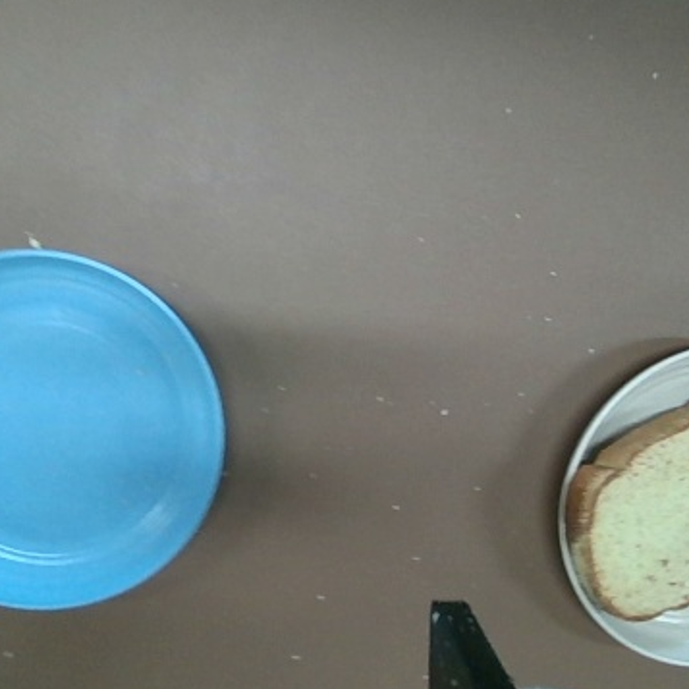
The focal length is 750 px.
Verify: TCP axis passes within 5 centimetres of the blue plate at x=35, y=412. (yes/no)
=> no
What is the distance that the fingertips are from the bread slice?
=> 36.2 centimetres
if the hand moves 20 centimetres straight ahead, does it still fall short of the blue plate
(yes/no)
=> yes
